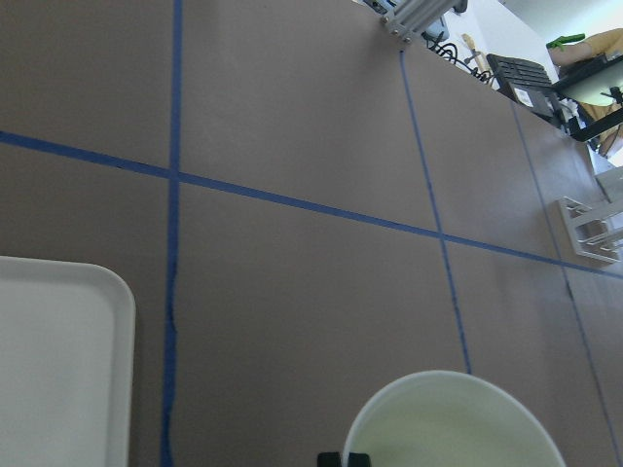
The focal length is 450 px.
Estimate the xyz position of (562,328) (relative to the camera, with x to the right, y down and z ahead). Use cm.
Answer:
(44.2, 16.3, 79.9)

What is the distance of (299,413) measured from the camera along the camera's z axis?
1.335ft

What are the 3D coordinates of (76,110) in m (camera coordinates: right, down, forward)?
(-0.197, -0.105, 0.377)

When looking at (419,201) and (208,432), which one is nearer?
(208,432)

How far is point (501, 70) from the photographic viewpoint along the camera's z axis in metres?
1.323

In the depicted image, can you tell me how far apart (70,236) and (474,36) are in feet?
4.393

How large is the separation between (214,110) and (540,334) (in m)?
0.621

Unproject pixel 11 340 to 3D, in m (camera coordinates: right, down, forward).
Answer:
(-0.194, 0.067, 0.291)

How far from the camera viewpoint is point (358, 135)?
2.024 feet

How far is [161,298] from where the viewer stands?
14.37 inches

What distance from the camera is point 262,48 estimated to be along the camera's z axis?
556mm

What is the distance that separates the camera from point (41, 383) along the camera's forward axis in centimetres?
29.3

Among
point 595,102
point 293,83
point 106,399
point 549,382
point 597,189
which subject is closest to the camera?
point 106,399

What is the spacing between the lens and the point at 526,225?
853 mm

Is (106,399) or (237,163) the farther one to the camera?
(237,163)

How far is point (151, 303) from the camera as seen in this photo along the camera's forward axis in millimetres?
359

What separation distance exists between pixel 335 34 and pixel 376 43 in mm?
99

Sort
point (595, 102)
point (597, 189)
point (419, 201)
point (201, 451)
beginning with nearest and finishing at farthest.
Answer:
point (201, 451) → point (419, 201) → point (597, 189) → point (595, 102)

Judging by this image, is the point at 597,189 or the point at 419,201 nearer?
the point at 419,201

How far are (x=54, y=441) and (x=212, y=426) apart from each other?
111 mm

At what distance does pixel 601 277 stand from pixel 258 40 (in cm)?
90.1

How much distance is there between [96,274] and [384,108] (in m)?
0.493

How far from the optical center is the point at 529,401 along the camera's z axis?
2.126 feet
